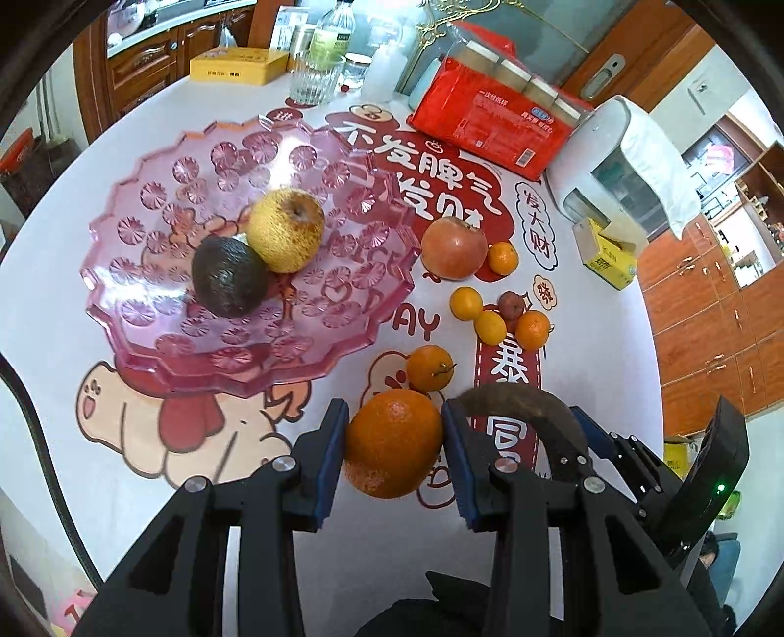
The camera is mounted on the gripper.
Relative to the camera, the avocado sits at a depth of 0.185 metres.
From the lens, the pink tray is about 0.222 metres away.
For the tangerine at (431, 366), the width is 0.040 metres.
